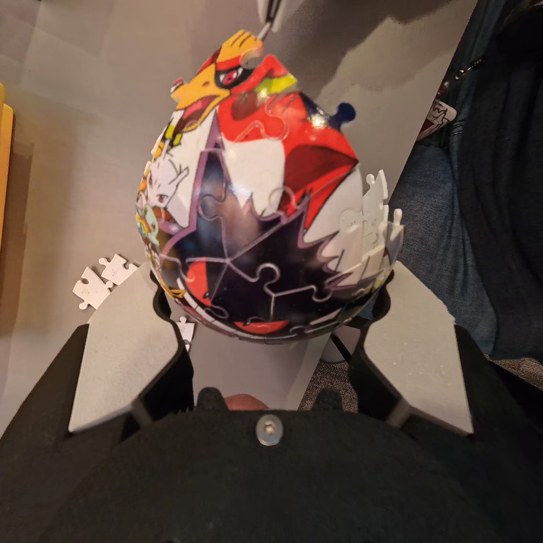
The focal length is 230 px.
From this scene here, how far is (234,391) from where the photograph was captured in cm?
22.0

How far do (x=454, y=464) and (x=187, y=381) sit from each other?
71 mm

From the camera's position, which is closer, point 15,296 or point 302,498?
point 302,498

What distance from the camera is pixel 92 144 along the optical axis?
17.3 cm

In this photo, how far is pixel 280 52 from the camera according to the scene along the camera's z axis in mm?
170

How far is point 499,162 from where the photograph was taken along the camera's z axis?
0.181m

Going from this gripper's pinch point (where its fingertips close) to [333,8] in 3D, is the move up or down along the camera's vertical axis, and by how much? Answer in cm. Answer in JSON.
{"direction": "up", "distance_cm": 18.2}

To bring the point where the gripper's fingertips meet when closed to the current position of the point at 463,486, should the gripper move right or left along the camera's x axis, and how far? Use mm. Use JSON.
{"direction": "right", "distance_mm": 37}

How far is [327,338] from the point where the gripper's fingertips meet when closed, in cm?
11.9

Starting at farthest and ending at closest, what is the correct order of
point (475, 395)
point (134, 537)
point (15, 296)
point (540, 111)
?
1. point (15, 296)
2. point (540, 111)
3. point (475, 395)
4. point (134, 537)

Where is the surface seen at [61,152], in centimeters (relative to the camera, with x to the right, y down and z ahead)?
(-15.9, -9.0, 17.2)

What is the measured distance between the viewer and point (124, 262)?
0.189 metres

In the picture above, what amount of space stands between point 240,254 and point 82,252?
19.3 centimetres

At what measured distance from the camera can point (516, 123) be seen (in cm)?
16.9

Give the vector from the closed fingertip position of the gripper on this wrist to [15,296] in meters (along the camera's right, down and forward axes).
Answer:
(-0.213, 0.031, 0.047)

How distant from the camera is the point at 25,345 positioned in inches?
7.79

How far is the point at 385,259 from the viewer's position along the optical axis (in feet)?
0.247

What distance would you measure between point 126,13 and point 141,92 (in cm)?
4.9

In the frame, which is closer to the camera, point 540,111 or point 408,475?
point 408,475

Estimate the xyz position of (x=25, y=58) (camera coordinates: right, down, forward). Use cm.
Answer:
(-17.3, -14.9, 16.0)

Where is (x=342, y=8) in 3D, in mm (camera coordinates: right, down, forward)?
(52, -192, 167)

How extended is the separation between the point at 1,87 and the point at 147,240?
17.1 centimetres

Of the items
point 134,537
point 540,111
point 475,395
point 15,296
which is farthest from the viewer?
point 15,296

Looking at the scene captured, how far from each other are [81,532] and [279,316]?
5.6 cm

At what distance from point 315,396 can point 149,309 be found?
1113 millimetres

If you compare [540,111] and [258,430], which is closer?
[258,430]

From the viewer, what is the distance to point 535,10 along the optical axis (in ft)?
0.494
